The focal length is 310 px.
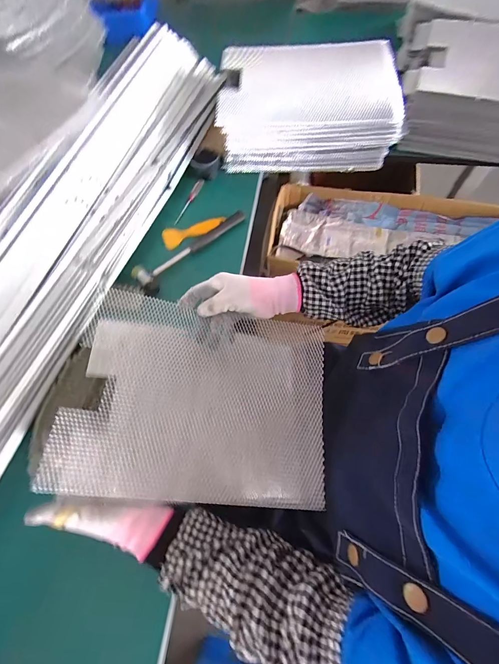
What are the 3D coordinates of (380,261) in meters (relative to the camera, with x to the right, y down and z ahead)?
(0.185, -0.100, 0.435)

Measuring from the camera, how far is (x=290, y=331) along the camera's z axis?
1.529 ft

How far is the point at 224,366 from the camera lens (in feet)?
1.520

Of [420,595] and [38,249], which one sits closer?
[420,595]

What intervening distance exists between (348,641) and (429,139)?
31.04 inches

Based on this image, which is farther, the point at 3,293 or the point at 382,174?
the point at 382,174

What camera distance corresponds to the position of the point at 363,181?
0.819 meters

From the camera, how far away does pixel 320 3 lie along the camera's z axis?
0.822m

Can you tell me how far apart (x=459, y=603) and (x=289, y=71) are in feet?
2.941

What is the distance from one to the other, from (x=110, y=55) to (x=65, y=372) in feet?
3.125

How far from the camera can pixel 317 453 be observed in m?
0.414

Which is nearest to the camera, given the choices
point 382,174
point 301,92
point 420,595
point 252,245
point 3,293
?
point 420,595

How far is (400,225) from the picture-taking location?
0.792 m

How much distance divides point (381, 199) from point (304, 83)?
31.9 cm

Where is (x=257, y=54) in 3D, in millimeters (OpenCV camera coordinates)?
(16, -595, 666)

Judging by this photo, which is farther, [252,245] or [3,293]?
[252,245]

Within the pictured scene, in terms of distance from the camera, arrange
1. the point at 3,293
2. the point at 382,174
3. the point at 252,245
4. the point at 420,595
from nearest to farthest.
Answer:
the point at 420,595, the point at 3,293, the point at 382,174, the point at 252,245

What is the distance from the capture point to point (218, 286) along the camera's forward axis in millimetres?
440

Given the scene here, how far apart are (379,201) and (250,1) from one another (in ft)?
2.209

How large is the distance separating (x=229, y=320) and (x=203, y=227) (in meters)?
0.260

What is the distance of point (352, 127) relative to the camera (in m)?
0.564

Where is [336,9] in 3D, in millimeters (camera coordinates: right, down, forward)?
(233, -868, 835)

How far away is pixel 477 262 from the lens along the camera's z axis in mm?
256
